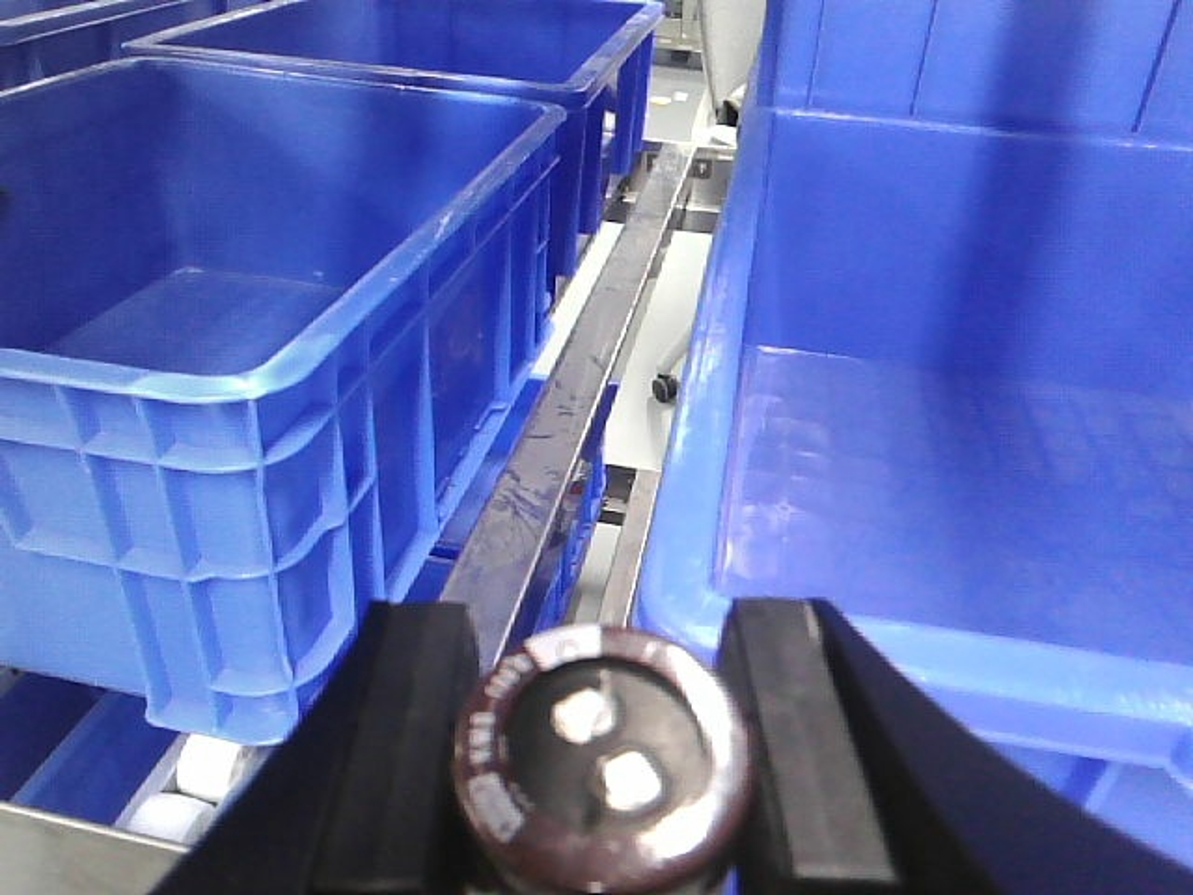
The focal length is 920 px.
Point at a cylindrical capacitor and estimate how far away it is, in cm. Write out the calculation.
Pixel: (603, 763)
Edge pixels: (455, 759), (748, 759)
Size in pixels = 748 − 455 = 293 px
True size ≈ 2.7 cm
Depth = focal length × true size ÷ size in pixels = 920 × 2.7 ÷ 293 = 8.5 cm
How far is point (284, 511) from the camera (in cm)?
31.9
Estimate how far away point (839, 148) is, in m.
0.558
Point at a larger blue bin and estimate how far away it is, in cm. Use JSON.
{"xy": [552, 36], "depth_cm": 105.1}
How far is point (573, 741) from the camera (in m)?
0.086
